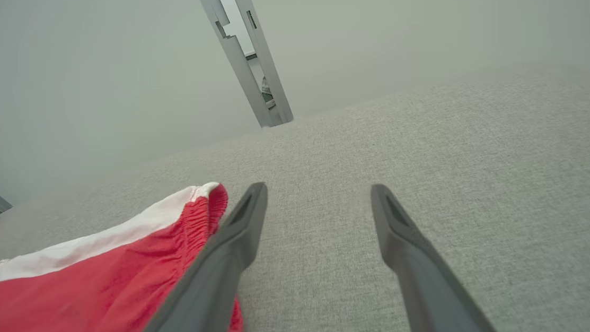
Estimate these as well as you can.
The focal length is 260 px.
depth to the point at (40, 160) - 79.9 cm
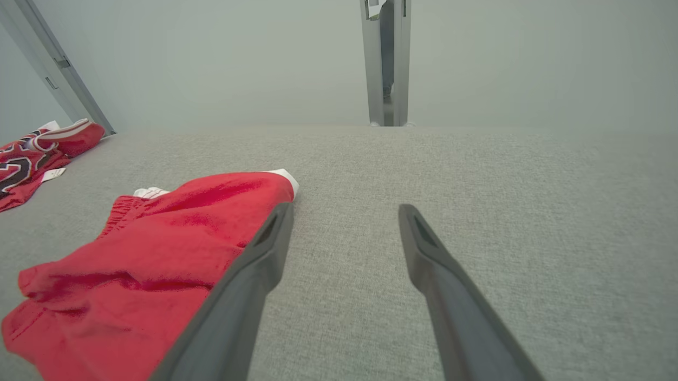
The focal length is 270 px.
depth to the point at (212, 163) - 33.5 cm
